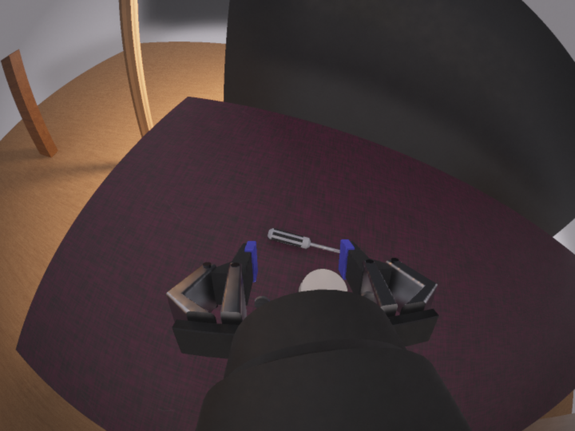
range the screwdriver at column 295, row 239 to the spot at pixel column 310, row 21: 547 mm
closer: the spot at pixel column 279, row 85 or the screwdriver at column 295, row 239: The screwdriver at column 295, row 239
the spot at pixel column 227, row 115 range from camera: 413 mm
